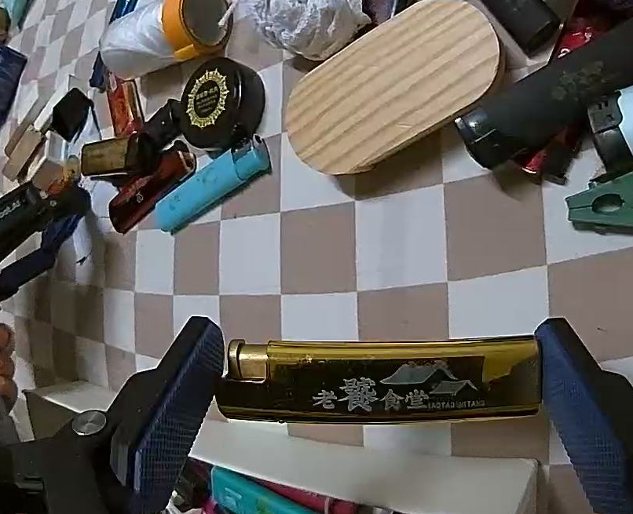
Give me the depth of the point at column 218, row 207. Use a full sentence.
The z-distance from the camera to the point at column 218, row 207 is 25.1 cm.
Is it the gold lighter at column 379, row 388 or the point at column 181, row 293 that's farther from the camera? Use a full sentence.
Of the two, the gold lighter at column 379, row 388 and the point at column 181, row 293, the farther is the point at column 181, row 293.
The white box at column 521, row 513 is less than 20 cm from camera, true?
Yes.
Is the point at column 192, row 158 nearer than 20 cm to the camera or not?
No.
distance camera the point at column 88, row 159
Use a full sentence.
Measured from the camera, the point at column 88, row 159 is 30.5 cm away.
